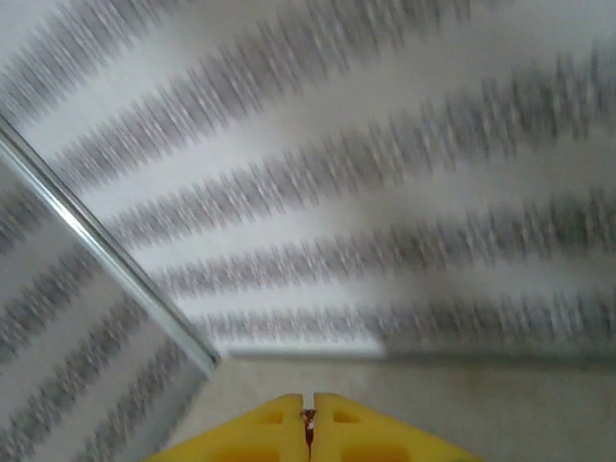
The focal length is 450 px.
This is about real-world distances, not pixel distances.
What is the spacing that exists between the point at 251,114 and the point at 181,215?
255mm

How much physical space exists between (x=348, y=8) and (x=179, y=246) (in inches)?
19.79

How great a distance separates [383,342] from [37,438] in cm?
59.5

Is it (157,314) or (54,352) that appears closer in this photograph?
(54,352)

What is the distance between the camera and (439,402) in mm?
602

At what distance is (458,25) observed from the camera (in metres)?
0.382

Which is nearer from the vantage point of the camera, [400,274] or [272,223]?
[400,274]

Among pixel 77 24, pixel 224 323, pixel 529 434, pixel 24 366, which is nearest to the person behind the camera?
pixel 529 434

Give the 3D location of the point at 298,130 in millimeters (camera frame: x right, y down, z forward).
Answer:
(-11, -115, 518)

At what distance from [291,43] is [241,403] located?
62.4cm

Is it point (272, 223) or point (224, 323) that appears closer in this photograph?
point (272, 223)

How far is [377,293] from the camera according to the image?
0.641 m

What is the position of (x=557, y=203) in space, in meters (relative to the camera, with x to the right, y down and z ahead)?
(0.247, -0.027, 0.442)

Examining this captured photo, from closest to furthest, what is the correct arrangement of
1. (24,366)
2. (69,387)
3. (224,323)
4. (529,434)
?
(529,434) → (24,366) → (69,387) → (224,323)

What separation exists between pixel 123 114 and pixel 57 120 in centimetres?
14.8

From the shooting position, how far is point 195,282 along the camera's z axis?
2.727 feet

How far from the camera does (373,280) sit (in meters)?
0.626

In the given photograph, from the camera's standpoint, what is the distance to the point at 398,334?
2.230 feet

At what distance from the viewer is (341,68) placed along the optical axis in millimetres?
449

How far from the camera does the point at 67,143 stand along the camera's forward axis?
71.2cm

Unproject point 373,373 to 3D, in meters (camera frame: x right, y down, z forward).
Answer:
(0.104, 0.228, 0.705)

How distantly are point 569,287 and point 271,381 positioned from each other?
0.527m

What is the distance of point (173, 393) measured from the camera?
0.923 m
